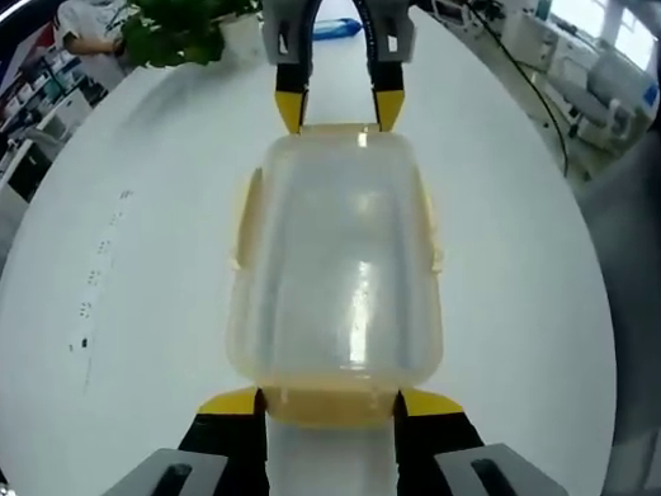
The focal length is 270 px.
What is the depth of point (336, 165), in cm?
23.9
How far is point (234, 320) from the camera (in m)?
0.198
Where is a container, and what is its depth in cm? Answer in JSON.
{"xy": [335, 317], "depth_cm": 19.0}
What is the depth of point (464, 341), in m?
0.180
